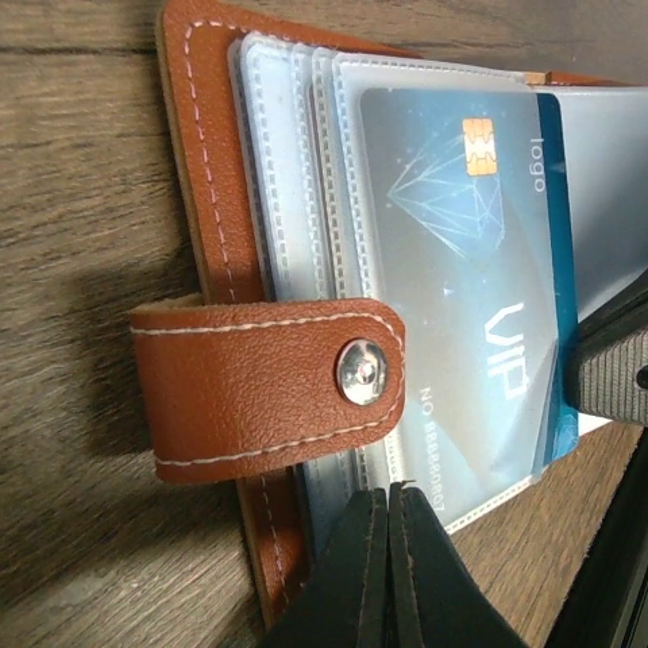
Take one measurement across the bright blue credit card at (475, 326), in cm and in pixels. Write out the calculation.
True span ≈ 8.7 cm
Opposite edges: (457, 91), (489, 507)
Span in the image = √((489 - 457)² + (507 - 91)²) = 417 px
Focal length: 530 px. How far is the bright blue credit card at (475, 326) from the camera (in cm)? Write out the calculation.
Depth = focal length · true span / span in the image = 530 · 8.7 / 417 = 11.1 cm
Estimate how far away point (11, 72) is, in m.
0.062
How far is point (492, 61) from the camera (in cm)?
15.3
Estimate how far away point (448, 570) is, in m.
0.064
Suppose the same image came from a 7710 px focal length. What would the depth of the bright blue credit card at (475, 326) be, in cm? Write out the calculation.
Depth = focal length · true span / span in the image = 7710 · 8.7 / 417 = 160.9 cm
